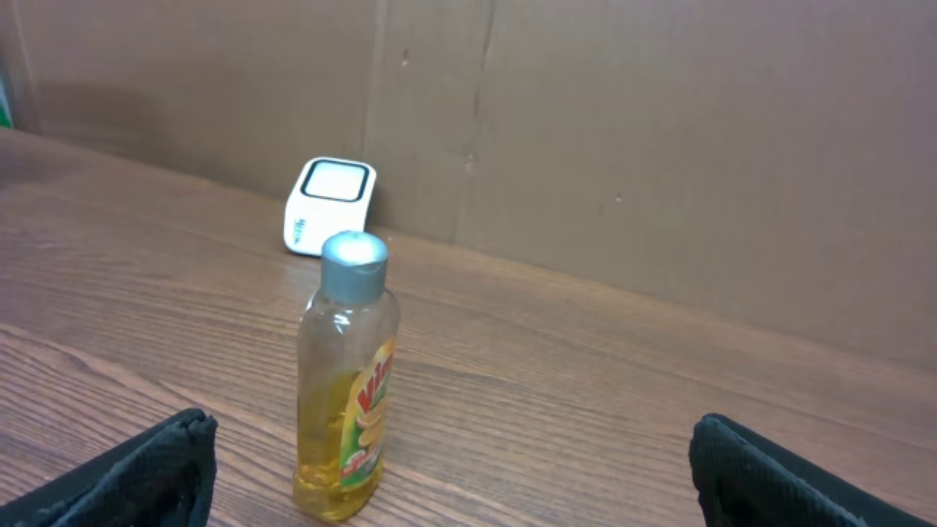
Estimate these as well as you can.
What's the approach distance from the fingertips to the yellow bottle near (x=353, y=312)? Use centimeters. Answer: 12.1 cm
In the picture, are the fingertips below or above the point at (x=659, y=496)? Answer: above
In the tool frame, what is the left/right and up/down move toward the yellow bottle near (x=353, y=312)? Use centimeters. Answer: left by 5.2 cm / down by 4.3 cm
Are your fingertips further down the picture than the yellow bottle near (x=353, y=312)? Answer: yes
